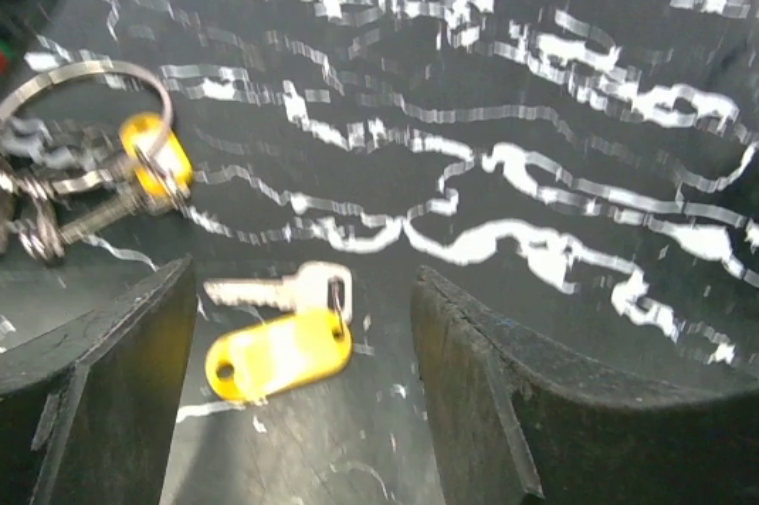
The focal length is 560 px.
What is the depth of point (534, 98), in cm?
25.9
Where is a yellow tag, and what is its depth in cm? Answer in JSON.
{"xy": [258, 361], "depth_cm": 18.1}
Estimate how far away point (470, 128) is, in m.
0.248
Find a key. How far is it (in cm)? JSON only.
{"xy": [321, 285], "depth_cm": 20.0}
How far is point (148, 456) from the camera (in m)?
0.107
